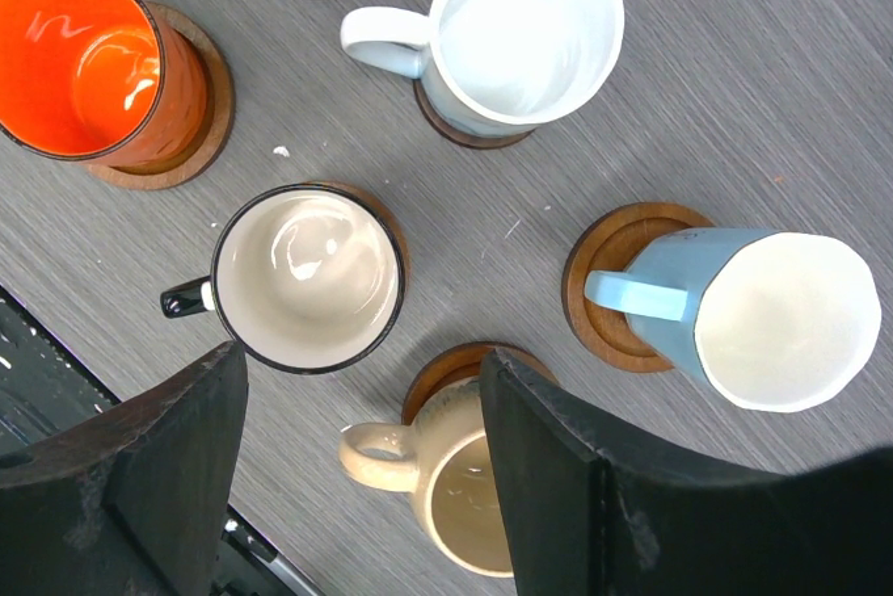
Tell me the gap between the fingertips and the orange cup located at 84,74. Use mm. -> 284 millimetres.
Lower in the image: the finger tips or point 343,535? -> Point 343,535.
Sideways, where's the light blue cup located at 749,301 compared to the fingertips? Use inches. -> 7.0 inches to the right.
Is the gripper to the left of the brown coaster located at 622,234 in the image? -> Yes.
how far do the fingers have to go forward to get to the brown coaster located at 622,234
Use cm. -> 17.1 centimetres.
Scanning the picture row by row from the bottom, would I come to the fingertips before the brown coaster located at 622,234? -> Yes.
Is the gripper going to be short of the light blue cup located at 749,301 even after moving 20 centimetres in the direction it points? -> No.
